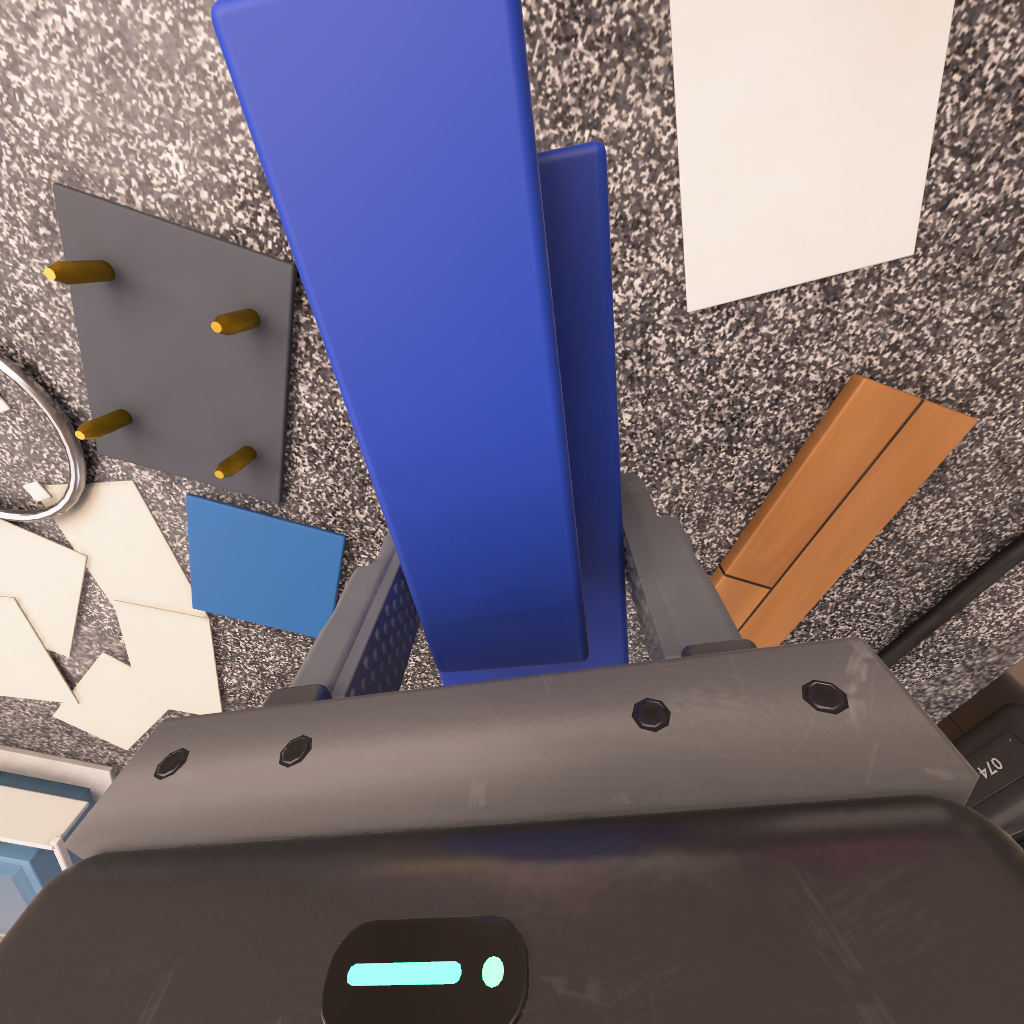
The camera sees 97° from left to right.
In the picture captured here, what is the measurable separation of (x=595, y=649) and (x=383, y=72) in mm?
130

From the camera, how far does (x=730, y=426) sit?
32.6cm

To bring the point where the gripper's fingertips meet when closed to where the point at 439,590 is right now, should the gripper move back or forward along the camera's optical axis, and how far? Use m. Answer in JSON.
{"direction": "back", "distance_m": 0.064}

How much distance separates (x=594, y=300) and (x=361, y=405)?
0.049 meters

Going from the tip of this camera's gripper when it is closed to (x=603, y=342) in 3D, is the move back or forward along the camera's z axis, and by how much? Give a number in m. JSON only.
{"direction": "back", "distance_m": 0.063}

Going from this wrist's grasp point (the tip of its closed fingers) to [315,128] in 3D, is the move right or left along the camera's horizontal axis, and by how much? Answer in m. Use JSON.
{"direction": "left", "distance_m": 0.026}

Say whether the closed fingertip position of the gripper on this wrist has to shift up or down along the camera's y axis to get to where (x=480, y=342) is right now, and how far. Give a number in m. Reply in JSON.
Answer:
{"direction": "up", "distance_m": 0.027}

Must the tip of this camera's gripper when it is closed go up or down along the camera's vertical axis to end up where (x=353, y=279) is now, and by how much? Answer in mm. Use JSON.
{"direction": "up", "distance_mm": 35}

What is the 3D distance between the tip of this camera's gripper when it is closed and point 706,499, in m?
0.252

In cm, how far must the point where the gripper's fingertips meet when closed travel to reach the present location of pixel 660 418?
21.1

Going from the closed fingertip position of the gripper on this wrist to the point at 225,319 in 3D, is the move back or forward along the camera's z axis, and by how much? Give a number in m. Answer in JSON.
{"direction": "forward", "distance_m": 0.111}

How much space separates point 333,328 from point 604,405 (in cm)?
5.6

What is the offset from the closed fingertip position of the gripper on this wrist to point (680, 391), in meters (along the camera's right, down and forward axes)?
(0.115, -0.086, 0.160)

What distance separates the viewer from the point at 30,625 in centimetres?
45.3

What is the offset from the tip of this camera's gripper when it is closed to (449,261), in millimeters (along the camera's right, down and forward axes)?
(-11, -36, -93)

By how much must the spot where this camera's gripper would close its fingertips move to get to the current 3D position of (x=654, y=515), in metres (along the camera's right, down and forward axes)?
(0.035, -0.001, -0.035)

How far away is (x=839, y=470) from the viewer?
325 mm

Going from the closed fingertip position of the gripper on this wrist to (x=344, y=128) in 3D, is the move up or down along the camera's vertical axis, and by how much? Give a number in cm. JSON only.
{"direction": "up", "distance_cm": 4.9}

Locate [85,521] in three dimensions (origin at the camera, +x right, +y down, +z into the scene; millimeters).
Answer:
(-366, 8, 388)

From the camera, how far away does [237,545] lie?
0.390 metres
